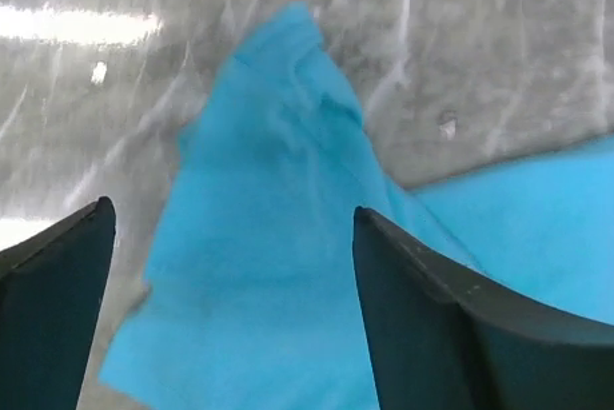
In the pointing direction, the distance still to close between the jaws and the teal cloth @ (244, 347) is 0.012 metres.
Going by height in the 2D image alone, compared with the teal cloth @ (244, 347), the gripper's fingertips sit higher.
